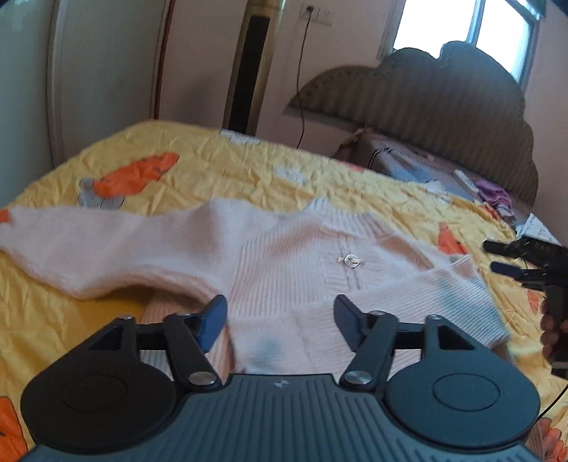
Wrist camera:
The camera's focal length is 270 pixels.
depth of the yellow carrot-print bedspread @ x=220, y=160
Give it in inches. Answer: Looks like 19 in.
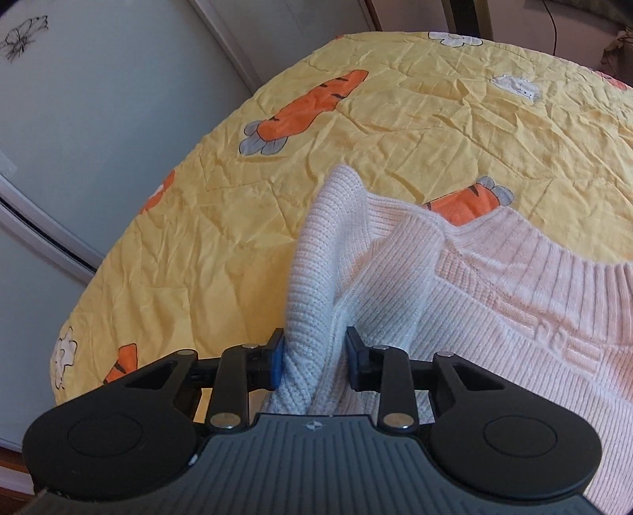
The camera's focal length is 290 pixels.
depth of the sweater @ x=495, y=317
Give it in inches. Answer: Looks like 6 in.
